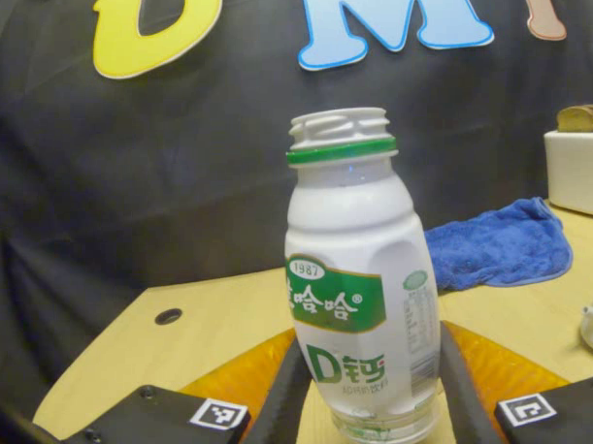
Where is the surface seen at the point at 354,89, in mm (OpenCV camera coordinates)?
(92, -256, 471)

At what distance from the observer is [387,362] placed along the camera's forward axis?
9.9 centimetres

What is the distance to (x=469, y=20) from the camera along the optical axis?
39.7cm

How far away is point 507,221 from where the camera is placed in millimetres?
408

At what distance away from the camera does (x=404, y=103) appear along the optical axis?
467 millimetres

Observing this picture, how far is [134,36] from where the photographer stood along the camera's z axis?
0.472 meters

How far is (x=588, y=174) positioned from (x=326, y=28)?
56.0 cm

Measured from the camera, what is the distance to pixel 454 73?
1.435 feet

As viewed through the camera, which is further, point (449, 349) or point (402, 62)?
point (402, 62)

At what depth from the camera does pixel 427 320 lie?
0.102 metres

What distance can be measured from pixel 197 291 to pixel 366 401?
53.4 centimetres

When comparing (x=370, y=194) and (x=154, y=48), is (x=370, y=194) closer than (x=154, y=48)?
Yes

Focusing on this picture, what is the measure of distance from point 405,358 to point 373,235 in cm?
5.8

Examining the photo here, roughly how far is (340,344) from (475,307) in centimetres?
27.9

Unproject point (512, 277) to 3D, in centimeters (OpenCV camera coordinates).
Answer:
(26.3, 8.8, 30.7)

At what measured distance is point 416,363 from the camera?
0.340 ft

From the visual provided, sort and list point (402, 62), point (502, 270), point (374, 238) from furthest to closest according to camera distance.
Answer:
point (402, 62) → point (502, 270) → point (374, 238)

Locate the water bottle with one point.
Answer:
(359, 275)
